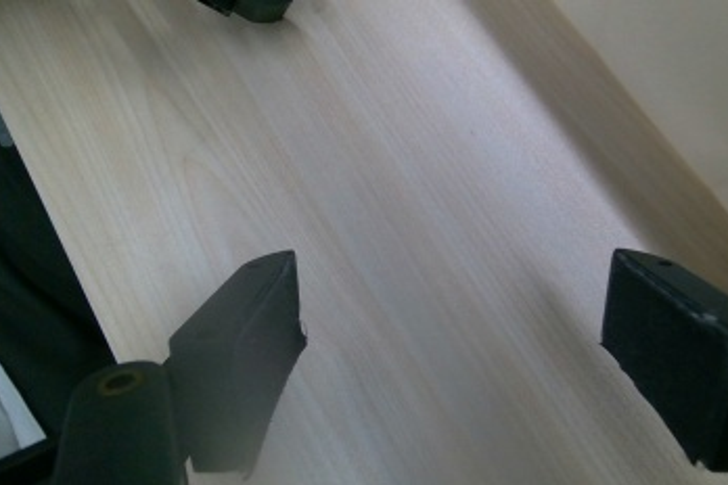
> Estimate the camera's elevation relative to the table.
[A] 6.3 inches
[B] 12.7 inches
A
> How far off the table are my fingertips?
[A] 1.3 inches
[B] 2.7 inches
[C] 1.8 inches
C
